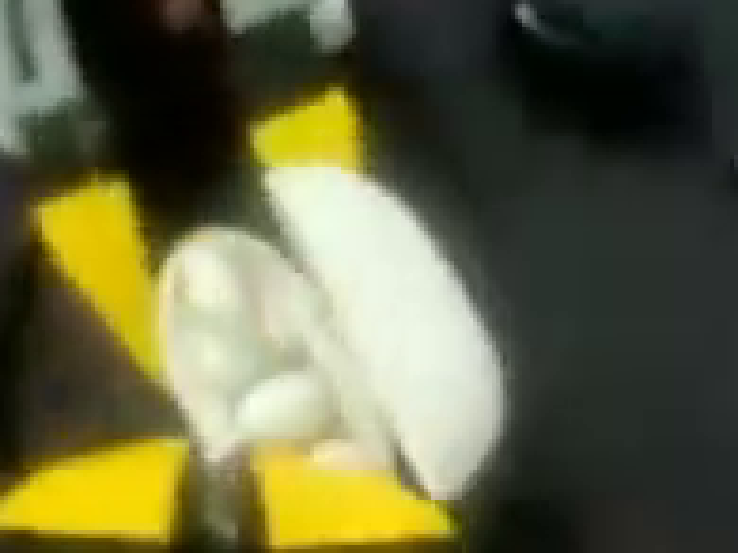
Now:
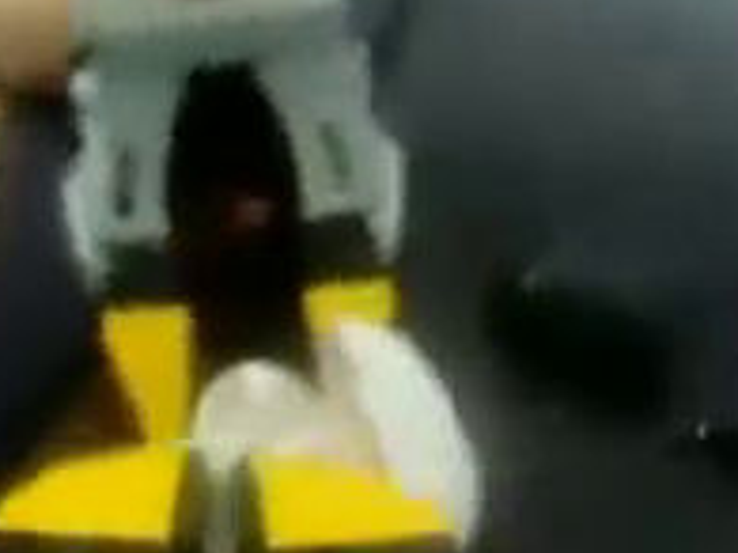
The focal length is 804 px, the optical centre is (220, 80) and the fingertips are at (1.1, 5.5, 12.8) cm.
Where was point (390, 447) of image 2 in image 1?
[375, 334]
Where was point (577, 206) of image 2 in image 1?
out of view
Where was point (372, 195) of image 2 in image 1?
out of view
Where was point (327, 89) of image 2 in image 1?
out of view
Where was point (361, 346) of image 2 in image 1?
[324, 218]
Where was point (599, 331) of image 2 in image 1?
[606, 59]
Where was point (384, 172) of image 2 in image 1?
out of view
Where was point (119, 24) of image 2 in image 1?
out of view
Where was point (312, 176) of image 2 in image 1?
out of view
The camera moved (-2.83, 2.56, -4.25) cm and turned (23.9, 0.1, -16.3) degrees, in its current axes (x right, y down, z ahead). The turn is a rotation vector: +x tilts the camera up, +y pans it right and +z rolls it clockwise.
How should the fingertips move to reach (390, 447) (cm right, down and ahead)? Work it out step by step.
Same point in image 1: (375, 334)
Lens distortion: noticeable, but triangulation still works here
With the camera's turn undone = (375, 334) rotated by (-23.9, -0.1, 16.3) degrees = (261, 833)
Shift in y = 833 − 447 = 386 px
Pixels from centre = 833 − 80 = 753 px
Depth = (focal length × move down − pixels from centre × move ahead) ÷ shift = (804 × 2.56 − 753 × (-4.25)) ÷ 386 = (2058.24 − (-3200.25)) ÷ 386 = 5258.49 ÷ 386 = 13.6 cm
Right of the camera ≈ 3.2 cm
Down from the camera ≈ 6.8 cm
Offset = (right, down, depth) − fingertips = (3.2, 6.8, 13.6) − (1.1, 5.5, 12.8) = (2.1, 1.3, 0.8) cm
Between the fingers? maybe
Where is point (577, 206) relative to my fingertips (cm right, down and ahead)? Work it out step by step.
Same point in image 1: out of view, so can't triangulate
Estimated depth ≈ 30.5 cm
Right of the camera ≈ 14.7 cm
Down from the camera ≈ 5.2 cm
Offset = (right, down, depth) − fingertips = (14.7, 5.2, 30.5) − (1.1, 5.5, 12.8) = (13.6, -0.3, 17.7) cm
Between the fingers? no
